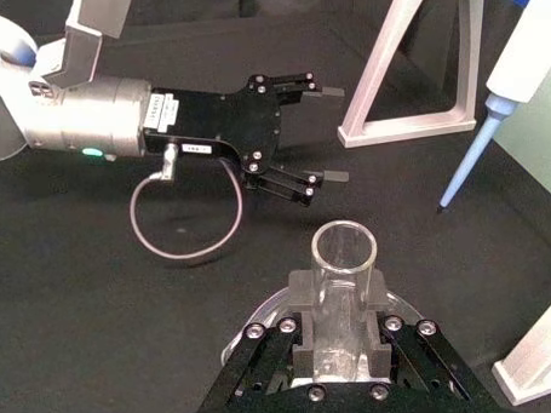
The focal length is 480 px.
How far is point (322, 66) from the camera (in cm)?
65.4
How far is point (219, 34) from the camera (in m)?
0.71
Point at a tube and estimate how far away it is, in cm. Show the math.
Location: (331, 314)
Edges: (315, 300), (367, 300)
Size in the image = 367 − 315 = 52 px
Real size ≈ 1.6 cm
Distance = focal length × real size ÷ size in the image = 480 × 1.6 ÷ 52 = 14.8 cm
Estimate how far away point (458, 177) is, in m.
0.35
